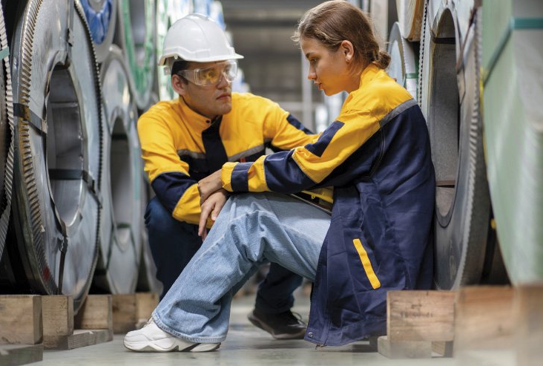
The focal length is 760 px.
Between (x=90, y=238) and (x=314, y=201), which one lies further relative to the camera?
(x=90, y=238)

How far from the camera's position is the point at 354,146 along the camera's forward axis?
89.5 inches

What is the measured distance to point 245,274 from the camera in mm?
2457

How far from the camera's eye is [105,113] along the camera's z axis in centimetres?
395

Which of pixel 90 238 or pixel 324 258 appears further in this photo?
pixel 90 238

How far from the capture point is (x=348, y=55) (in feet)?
8.12

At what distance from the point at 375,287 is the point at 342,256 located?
5.2 inches

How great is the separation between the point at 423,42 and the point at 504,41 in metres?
1.36

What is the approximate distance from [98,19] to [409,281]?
2368 mm

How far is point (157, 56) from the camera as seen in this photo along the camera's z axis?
5.65 meters

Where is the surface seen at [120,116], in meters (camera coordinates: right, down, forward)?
(-0.87, -0.39, 4.41)

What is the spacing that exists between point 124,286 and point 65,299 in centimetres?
173

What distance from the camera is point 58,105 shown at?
133 inches

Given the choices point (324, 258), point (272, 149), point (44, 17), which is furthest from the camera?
point (272, 149)

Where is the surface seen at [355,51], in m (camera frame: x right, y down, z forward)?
(0.28, -0.43, 2.50)

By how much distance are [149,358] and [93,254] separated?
1343 millimetres

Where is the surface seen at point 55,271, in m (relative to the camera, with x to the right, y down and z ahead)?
(-0.81, 0.33, 2.85)

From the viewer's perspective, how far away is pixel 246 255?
2386 millimetres

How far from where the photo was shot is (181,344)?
2373 millimetres

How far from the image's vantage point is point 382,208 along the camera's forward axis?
2.29m

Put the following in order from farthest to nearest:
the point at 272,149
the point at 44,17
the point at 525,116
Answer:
the point at 272,149 → the point at 44,17 → the point at 525,116

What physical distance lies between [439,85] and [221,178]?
2.93 feet

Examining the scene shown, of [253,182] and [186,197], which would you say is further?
[186,197]
